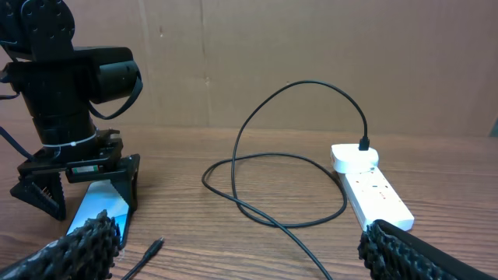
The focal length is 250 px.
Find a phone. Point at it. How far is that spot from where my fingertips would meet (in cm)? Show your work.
Where the fingertips would meet: pixel (246, 231), depth ≈ 9.5 cm
Phone: pixel (103, 198), depth ≈ 35.6 cm
Ahead = object depth − fingertip depth = 35.6 − 9.5 = 26.1 cm
Right of the fingertips ≈ -20.4 cm
Down from the fingertips ≈ 5.0 cm
Total distance = √(ahead² + right² + down²) = √(26.1² + (-20.4)² + 5.0²) = 33.5 cm
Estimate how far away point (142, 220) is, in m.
0.354
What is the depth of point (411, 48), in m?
0.519
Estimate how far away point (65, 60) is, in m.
0.269
